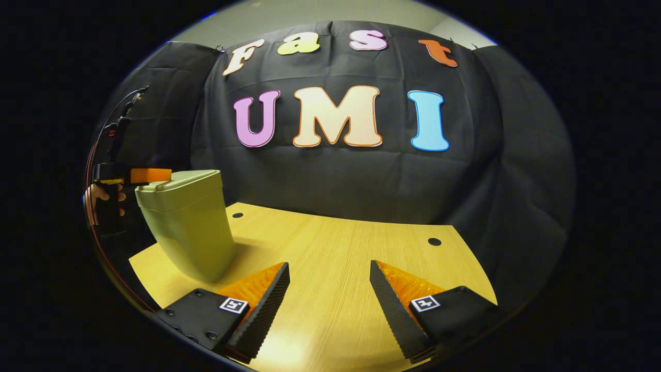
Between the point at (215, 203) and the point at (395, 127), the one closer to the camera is the point at (215, 203).
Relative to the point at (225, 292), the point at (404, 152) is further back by 48.7 centimeters.
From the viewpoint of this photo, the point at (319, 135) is 62.6 centimeters away.
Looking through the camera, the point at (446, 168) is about 53.5 centimeters away.
